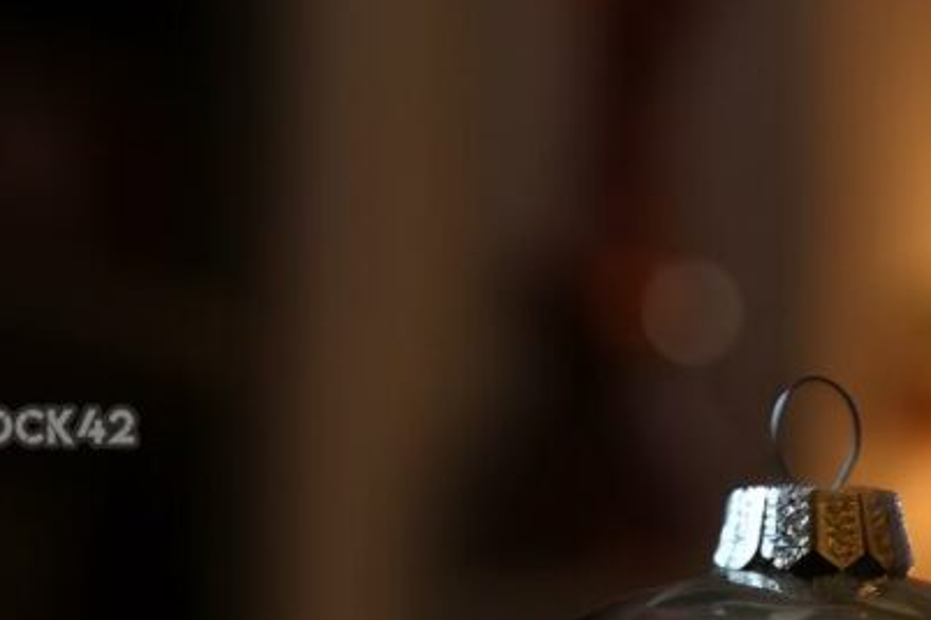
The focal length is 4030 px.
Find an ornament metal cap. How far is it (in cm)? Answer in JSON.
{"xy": [814, 512], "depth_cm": 34.6}
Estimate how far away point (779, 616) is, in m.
0.335
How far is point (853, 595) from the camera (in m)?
0.340
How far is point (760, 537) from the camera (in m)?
0.346
